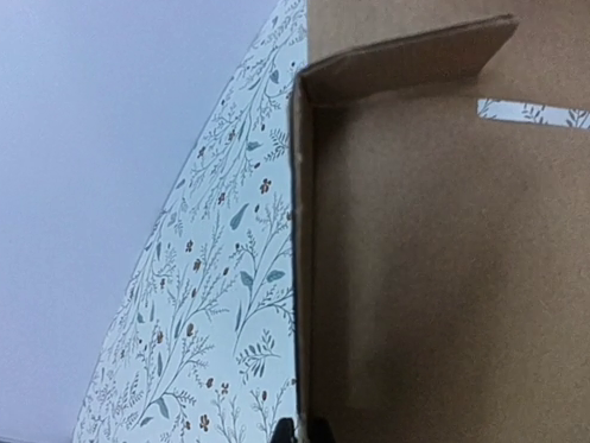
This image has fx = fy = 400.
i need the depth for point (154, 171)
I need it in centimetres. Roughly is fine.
Approximately 57 centimetres.
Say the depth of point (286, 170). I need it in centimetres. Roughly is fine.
Approximately 38 centimetres.
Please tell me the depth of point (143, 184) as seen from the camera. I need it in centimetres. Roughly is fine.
Approximately 56 centimetres.
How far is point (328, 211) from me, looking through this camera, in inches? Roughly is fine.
Approximately 3 inches.
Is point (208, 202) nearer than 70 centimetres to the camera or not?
Yes.
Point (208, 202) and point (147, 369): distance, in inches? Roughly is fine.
Approximately 9 inches.
